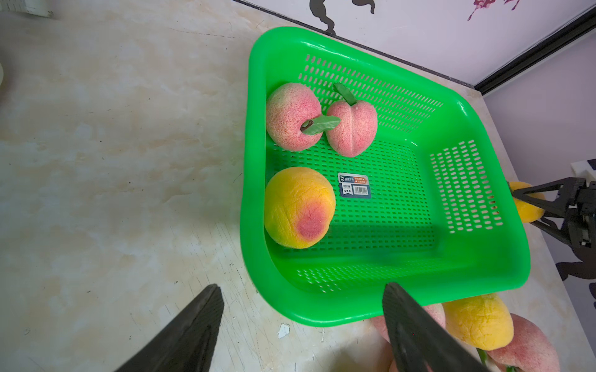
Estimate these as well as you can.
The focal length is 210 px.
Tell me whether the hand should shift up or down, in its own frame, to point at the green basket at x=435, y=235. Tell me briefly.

The gripper should go down.

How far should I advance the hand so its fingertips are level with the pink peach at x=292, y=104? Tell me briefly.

Around 16.5 cm forward.

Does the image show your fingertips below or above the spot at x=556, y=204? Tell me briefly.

In the image, the fingertips are below the spot at x=556, y=204.

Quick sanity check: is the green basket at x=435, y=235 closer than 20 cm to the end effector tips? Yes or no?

no

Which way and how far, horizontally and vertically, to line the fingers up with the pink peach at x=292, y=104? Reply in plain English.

0.7 cm to the left and 5.6 cm up to line up with the pink peach at x=292, y=104.

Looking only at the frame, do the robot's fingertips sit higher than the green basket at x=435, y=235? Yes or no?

No.

